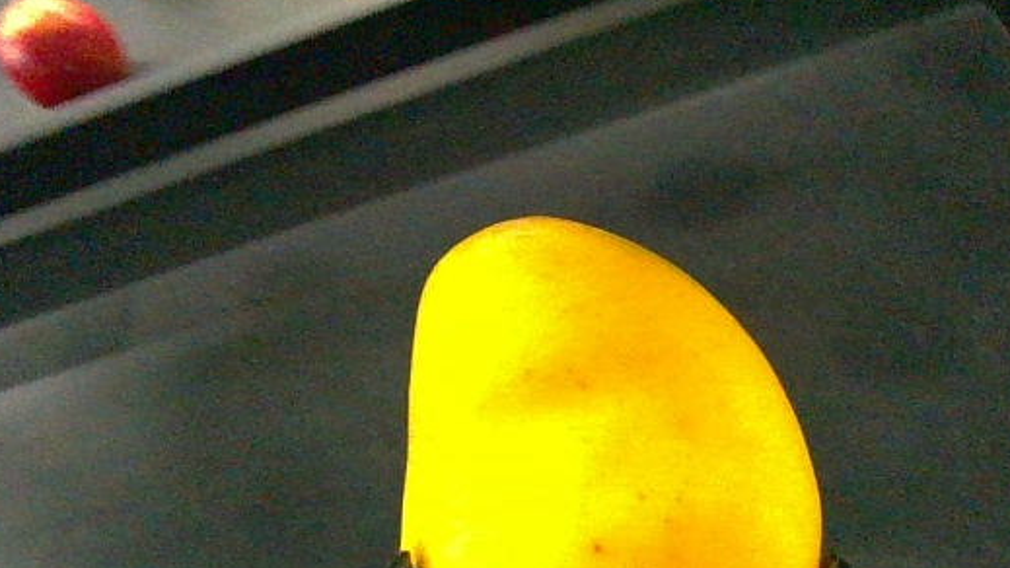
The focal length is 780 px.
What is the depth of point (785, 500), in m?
0.092
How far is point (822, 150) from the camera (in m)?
0.449
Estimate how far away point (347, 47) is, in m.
0.535
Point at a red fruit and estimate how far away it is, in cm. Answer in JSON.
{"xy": [55, 45], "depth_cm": 64.5}
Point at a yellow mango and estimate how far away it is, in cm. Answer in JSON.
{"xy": [613, 508], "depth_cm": 8.7}
